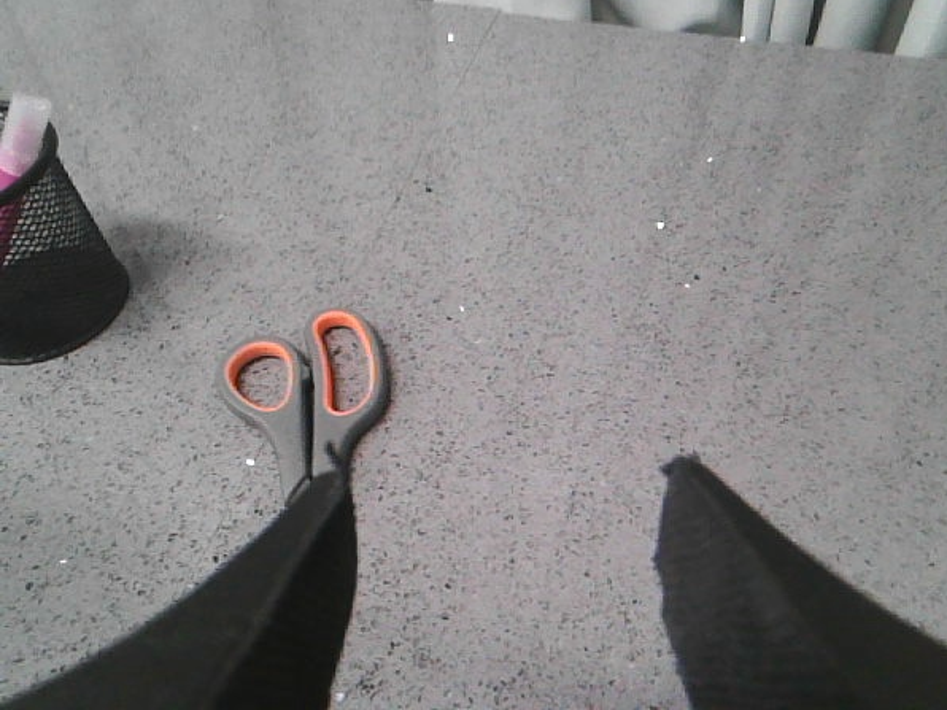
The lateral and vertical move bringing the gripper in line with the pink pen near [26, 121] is 220 millimetres left and 27 millimetres up.
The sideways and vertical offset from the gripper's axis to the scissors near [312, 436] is 89 millimetres left and 106 millimetres down.
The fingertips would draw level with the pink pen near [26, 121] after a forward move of 272 millimetres.
